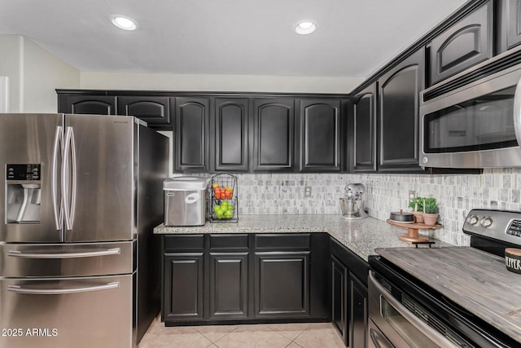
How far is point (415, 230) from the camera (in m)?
1.707
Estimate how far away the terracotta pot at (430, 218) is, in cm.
178.7
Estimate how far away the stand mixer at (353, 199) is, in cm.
270.5
